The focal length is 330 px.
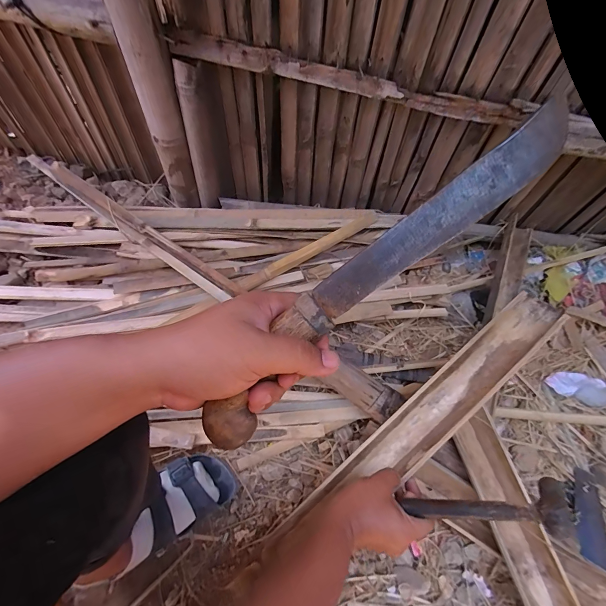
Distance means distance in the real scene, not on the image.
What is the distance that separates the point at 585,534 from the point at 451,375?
1.289 feet

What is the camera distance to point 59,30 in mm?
566

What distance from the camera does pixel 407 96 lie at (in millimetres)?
613

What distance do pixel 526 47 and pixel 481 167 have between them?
0.52 m

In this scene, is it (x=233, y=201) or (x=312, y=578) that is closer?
(x=312, y=578)

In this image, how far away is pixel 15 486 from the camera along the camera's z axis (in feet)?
0.72

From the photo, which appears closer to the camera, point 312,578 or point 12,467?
point 12,467

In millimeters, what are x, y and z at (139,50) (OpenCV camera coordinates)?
(-276, -426, 563)

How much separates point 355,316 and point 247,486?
386mm

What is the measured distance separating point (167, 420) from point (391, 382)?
1.495ft

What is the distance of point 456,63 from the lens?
0.58 meters

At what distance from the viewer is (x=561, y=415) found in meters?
0.69

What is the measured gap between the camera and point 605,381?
72.7 centimetres

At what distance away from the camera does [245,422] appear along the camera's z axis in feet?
0.79

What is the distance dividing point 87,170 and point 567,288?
1.25m

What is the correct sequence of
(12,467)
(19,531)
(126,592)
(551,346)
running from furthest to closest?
(551,346) > (126,592) > (19,531) > (12,467)

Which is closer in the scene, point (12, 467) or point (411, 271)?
point (12, 467)

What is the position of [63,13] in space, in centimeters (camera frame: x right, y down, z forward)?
(-39.2, -47.2, 54.4)

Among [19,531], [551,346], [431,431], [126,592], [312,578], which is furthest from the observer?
[551,346]

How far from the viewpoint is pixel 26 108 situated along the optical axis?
809mm

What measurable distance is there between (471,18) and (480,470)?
734mm

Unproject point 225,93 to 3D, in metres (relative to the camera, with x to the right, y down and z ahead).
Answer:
(-0.145, -0.390, 0.621)

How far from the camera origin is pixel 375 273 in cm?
23.9
